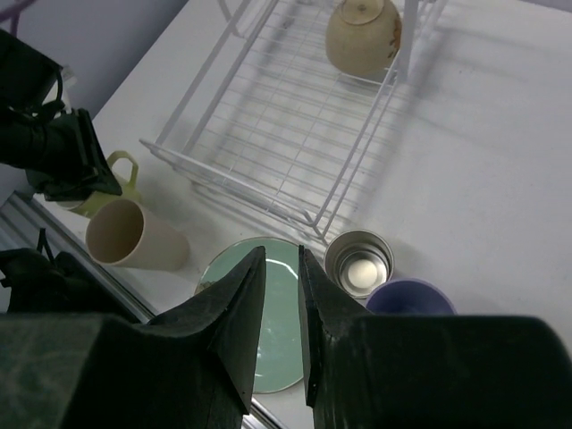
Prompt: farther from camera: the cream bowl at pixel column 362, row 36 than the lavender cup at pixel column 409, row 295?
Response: yes

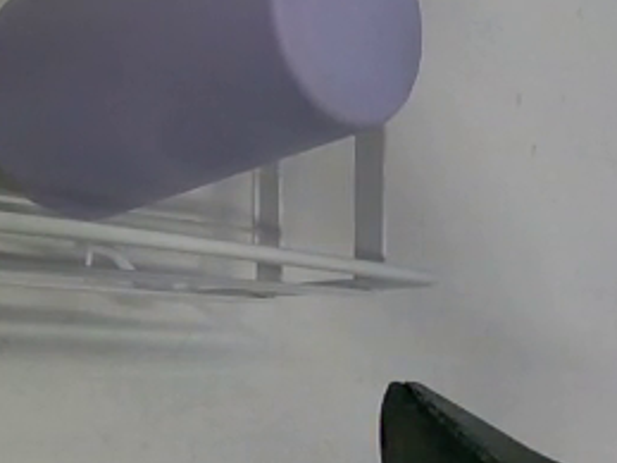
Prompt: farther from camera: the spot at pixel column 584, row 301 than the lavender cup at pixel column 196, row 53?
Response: yes

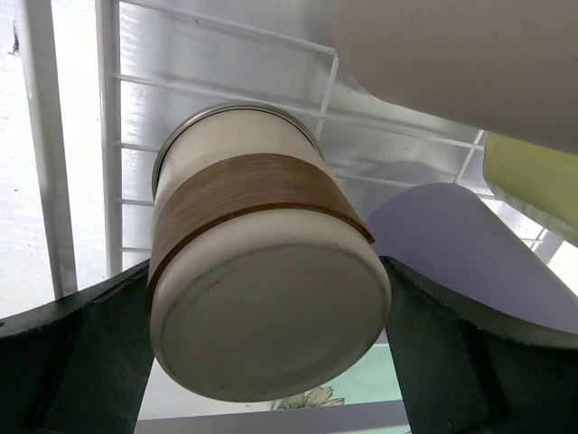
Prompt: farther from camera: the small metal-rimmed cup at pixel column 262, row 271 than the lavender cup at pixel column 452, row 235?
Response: no

